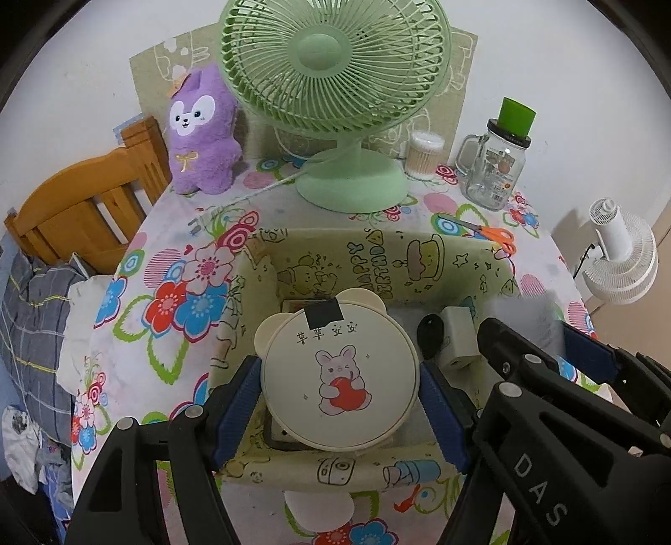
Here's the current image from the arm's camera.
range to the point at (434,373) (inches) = 3.9
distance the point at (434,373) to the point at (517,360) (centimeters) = 3.6
